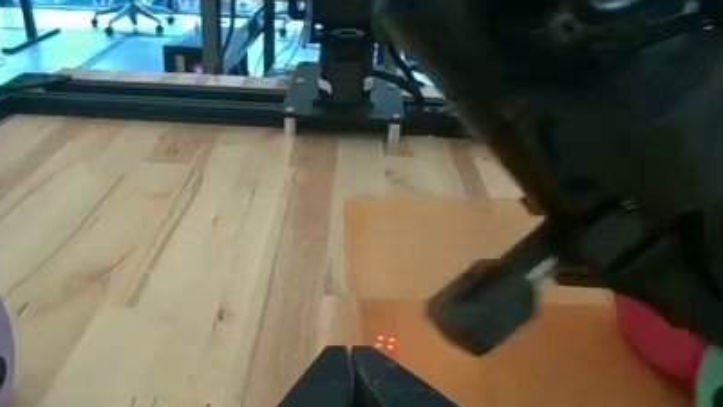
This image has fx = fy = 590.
Of the surface at (521, 375) and the surface at (11, 22), the one farther from the camera is the surface at (11, 22).
Measured in 3D, the distance from the surface at (11, 22) to the surface at (510, 283) is four hundred ninety-six centimetres.
A string stretched from the surface at (521, 375) to the surface at (597, 255) would measure eleven centimetres.
Between the surface at (302, 353) and the surface at (458, 29), the lens is nearest to the surface at (458, 29).
The depth of the surface at (230, 324) is thirty-three centimetres.
The surface at (597, 255) has a depth from the camera of twenty-three centimetres.
The surface at (510, 283) is at a depth of twenty-two centimetres.
